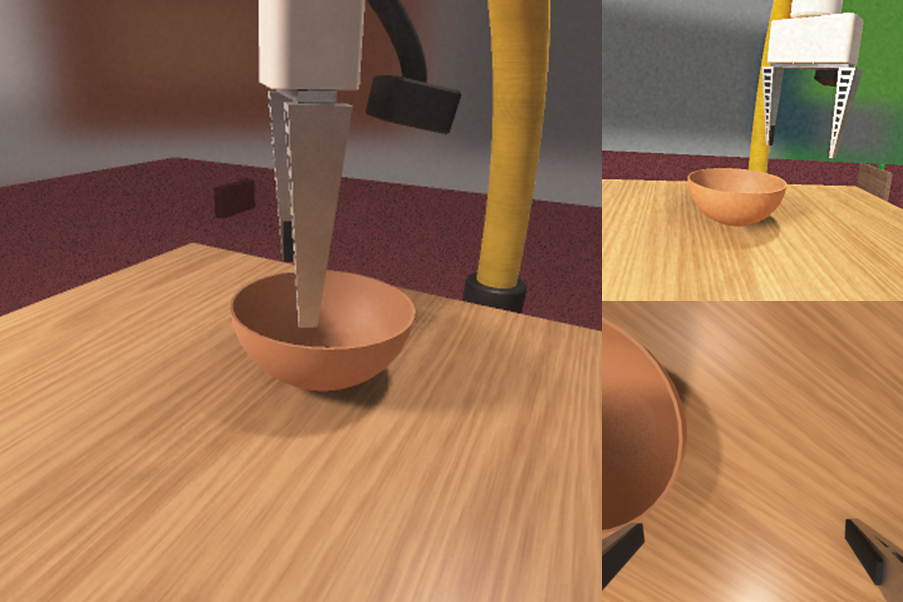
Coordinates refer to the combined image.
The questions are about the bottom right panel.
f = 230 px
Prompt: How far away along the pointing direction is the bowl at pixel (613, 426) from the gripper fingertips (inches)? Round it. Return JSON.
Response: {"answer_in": 7}

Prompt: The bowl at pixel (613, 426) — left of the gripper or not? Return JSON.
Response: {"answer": true}

